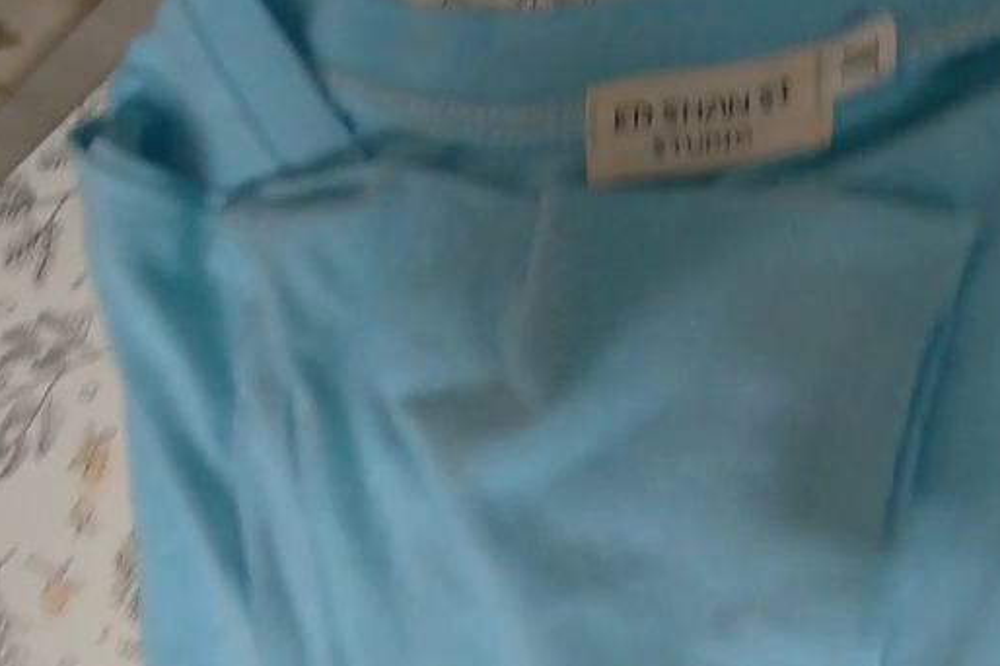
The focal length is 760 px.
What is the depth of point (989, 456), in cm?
11.6
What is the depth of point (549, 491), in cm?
13.8
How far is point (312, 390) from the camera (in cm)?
16.1
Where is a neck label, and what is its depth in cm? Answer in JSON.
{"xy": [713, 125], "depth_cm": 12.6}
